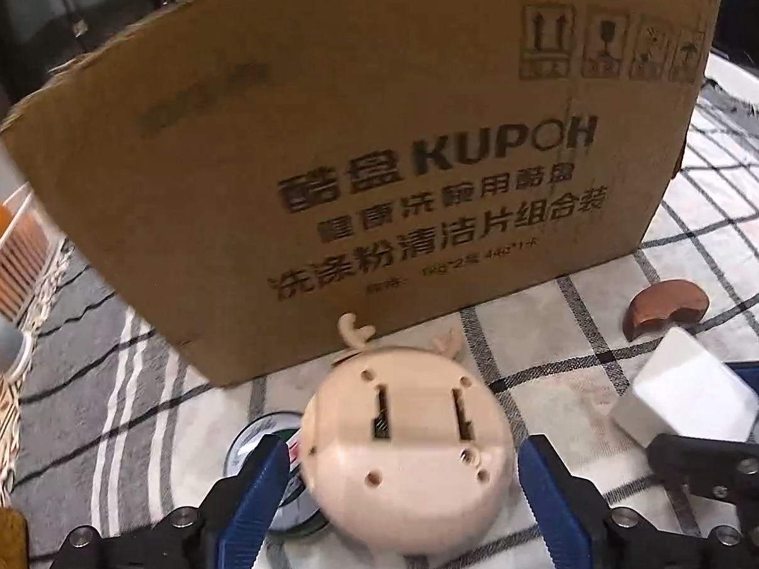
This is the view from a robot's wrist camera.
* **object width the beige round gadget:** 0.068 m.
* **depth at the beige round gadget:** 0.106 m.
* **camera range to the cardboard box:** 0.092 m.
